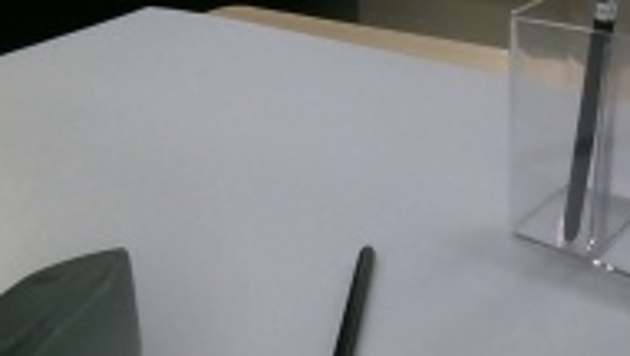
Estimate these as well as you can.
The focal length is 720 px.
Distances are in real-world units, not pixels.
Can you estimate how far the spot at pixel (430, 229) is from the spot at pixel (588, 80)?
Roughly 10.6 cm in a straight line.
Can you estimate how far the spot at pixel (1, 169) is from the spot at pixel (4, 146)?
Roughly 3.4 cm in a straight line.
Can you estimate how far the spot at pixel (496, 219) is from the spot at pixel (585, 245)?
Roughly 5.1 cm in a straight line.
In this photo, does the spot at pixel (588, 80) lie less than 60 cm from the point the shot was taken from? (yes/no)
Yes
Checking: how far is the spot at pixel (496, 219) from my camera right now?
Roughly 33.0 cm.
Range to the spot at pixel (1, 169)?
44.6 cm.
